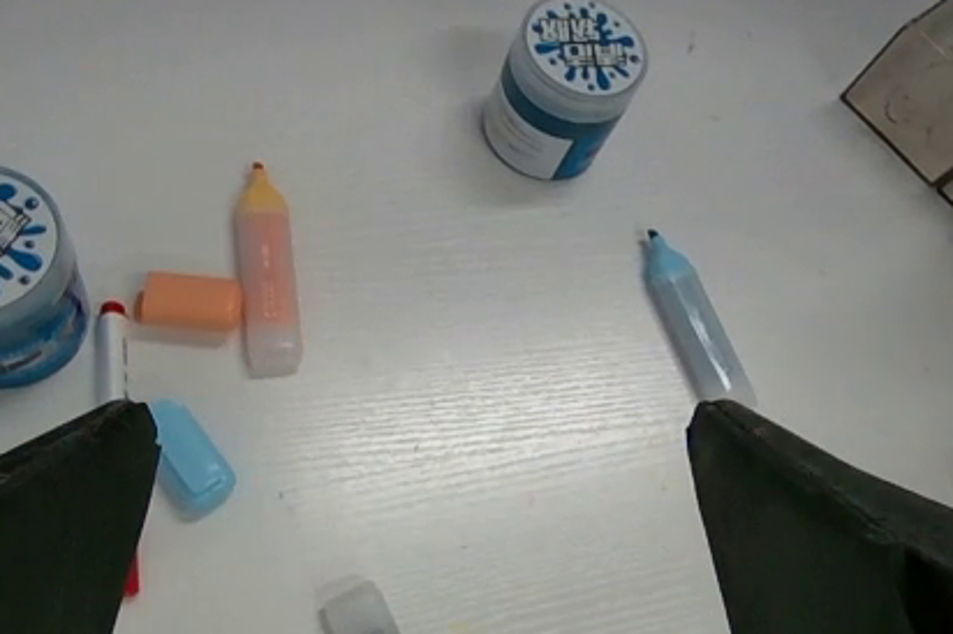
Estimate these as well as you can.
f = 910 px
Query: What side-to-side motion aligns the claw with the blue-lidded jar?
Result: 2.2 inches to the right
